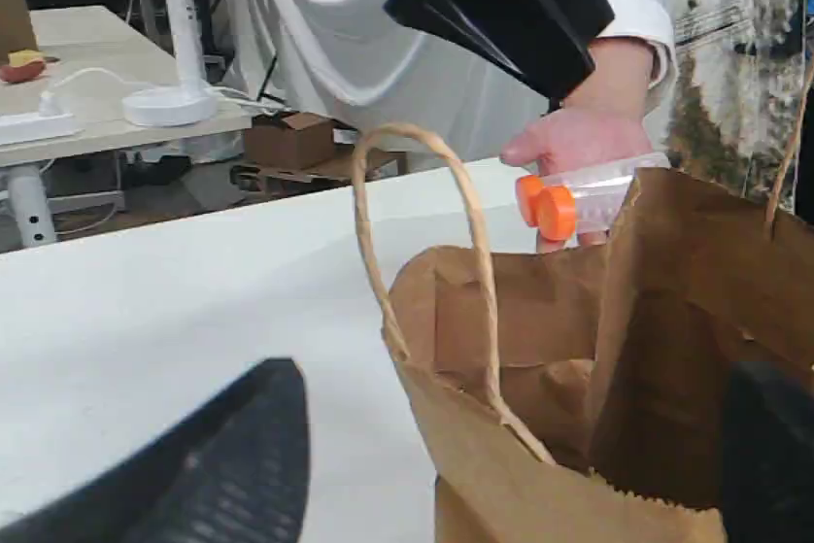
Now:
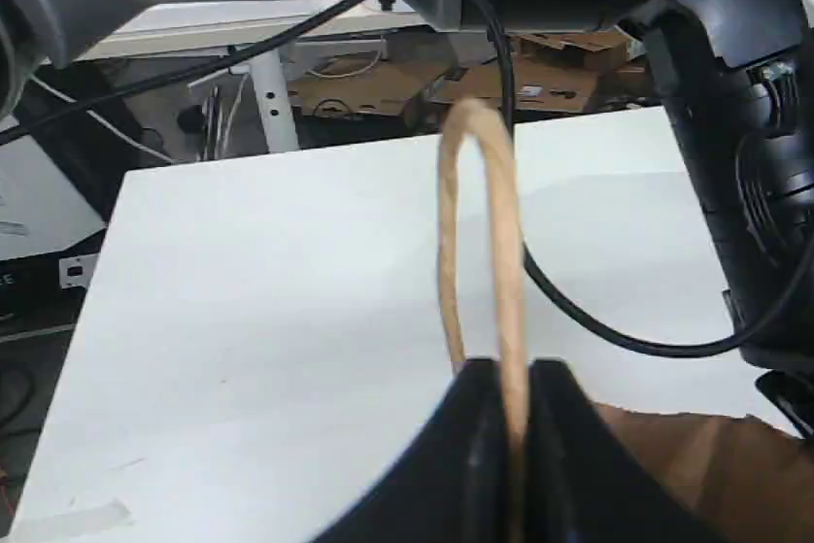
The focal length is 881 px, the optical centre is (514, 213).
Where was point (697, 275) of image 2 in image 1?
hidden
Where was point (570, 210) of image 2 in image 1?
[385, 247]
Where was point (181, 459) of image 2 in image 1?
[63, 472]
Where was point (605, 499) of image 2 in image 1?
on the gripper
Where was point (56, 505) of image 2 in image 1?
out of view
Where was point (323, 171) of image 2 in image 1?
[137, 246]
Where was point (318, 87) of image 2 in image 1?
hidden
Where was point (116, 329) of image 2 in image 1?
out of view
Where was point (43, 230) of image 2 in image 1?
out of view
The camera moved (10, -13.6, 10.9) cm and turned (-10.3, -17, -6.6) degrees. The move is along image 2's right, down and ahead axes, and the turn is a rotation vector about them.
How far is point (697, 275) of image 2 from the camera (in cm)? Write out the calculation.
Same point in image 1: hidden, so can't triangulate
Depth: about 76.5 cm
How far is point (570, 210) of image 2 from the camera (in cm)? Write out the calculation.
Same point in image 1: (385, 247)
Lens distortion: small
Corrected for the turn = (385, 247) rotated by (10.3, 17, 6.6) degrees = (655, 87)
Shift in y = 87 - 210 = -123 px
Pixels from centre = 87 - 213 = -126 px
Depth = (focal length * move down - pixels from centre * move ahead) / shift = (881 * (-13.6) - (-126) * 10.9) / (-123) = (-11981.6 - (-1373.4)) / (-123) = -10608.2 / (-123) = 86.2 cm
